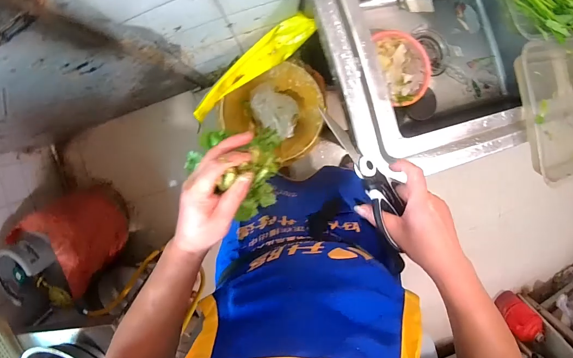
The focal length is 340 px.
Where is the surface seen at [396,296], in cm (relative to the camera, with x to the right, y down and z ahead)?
(13.1, 13.9, 36.5)

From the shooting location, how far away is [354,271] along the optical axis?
383 mm

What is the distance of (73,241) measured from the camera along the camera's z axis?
0.867 m

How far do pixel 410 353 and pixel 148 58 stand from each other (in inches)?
29.74

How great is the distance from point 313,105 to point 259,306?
715 mm

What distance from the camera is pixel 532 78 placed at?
48.9 centimetres

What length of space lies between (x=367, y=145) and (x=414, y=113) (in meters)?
0.254

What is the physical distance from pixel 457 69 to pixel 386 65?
0.647 ft

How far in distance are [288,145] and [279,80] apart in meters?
0.195

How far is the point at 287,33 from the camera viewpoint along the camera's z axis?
2.287 feet

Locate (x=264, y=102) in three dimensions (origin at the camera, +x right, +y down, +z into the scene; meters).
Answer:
(-0.064, -0.226, 0.969)

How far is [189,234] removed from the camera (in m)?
0.356

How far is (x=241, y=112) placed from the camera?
105.4 cm

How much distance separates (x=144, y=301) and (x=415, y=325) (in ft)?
1.015

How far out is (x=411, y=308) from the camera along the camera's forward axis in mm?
347

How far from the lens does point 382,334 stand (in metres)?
0.293

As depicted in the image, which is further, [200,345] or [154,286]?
[154,286]

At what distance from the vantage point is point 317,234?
19.71 inches

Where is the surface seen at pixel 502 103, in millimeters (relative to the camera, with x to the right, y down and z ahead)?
(567, -195, 724)
